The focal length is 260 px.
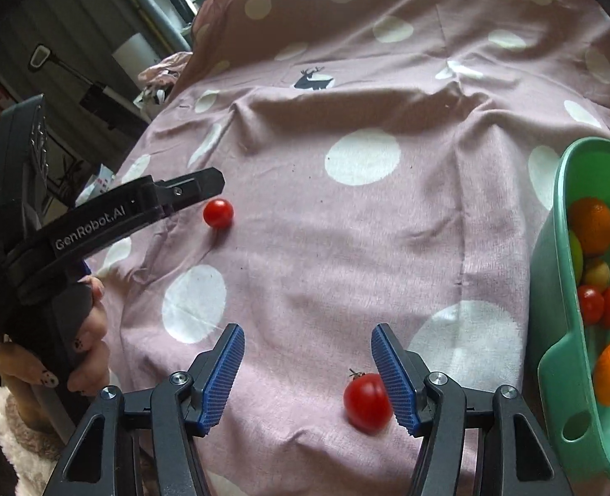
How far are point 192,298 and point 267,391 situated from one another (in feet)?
0.355

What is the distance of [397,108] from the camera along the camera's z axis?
0.208m

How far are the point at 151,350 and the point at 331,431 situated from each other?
14.0 cm

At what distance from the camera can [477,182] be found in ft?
0.484

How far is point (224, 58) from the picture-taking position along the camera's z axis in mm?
481

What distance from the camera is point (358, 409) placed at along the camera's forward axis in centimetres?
10.9

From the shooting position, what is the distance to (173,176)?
0.307 metres

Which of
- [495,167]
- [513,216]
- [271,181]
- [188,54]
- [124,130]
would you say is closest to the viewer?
[513,216]

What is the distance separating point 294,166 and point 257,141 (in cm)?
6.3

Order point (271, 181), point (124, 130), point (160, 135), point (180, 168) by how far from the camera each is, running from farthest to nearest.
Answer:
point (124, 130)
point (160, 135)
point (180, 168)
point (271, 181)

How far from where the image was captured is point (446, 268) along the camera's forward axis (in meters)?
0.142

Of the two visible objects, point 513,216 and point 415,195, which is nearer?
point 513,216

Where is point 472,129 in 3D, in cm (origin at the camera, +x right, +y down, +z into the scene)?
(13.0, -9.5, 15.6)

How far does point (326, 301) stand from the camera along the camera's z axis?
6.56 inches

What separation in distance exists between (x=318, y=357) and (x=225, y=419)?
6.9cm

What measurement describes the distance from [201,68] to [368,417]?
0.724 metres

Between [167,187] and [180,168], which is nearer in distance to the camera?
[167,187]

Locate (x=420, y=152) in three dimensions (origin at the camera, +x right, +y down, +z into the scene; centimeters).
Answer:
(10.0, -8.4, 19.8)

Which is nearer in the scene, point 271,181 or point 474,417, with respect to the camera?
point 474,417

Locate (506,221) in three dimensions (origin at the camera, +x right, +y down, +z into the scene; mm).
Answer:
(120, -18, 119)

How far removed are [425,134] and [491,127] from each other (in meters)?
0.064

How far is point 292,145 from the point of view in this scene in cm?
25.4

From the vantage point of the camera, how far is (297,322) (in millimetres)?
167
